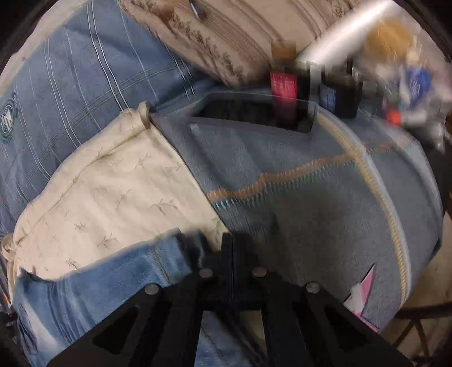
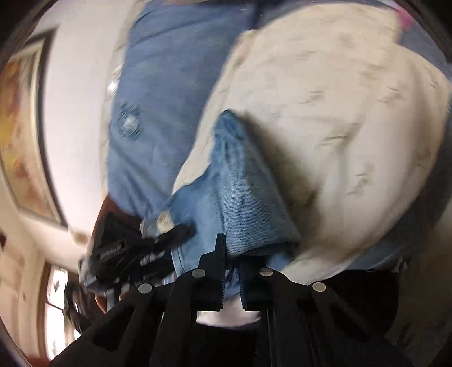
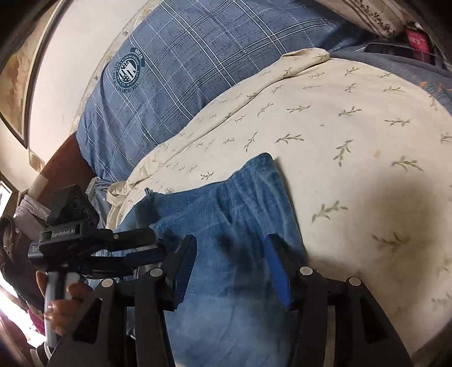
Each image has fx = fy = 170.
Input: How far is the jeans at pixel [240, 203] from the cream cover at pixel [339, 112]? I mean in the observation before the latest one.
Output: Looks like 3.8 inches.
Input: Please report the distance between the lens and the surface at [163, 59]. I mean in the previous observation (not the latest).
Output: Somewhere near 15.9 inches.
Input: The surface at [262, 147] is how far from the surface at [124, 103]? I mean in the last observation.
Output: Approximately 21.0 inches.
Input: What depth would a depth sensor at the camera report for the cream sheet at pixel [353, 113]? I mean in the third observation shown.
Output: 4.5 inches.
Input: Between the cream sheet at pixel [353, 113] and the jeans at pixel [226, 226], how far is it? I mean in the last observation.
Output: Close to 6.0 inches.
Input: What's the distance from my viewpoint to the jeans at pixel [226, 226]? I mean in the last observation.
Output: The jeans at pixel [226, 226] sits about 5.5 inches away.
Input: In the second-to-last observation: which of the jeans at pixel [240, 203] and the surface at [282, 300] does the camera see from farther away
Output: That's the jeans at pixel [240, 203].
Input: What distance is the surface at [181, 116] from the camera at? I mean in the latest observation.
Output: I'd say 17.9 inches.
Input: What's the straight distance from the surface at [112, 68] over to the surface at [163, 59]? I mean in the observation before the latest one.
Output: About 18.0 inches.
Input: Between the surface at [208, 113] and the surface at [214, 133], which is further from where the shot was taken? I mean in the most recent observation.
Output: It would be the surface at [208, 113].
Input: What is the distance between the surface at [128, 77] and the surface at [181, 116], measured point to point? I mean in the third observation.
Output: About 9.6 inches.
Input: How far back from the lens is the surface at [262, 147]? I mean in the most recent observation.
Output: Close to 6.9 inches.
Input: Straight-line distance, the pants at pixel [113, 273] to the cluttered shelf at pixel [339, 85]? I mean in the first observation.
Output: About 12.6 inches, straight-line.
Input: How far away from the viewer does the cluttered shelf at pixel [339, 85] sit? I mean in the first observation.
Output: The camera is 6.5 inches from the cluttered shelf at pixel [339, 85].
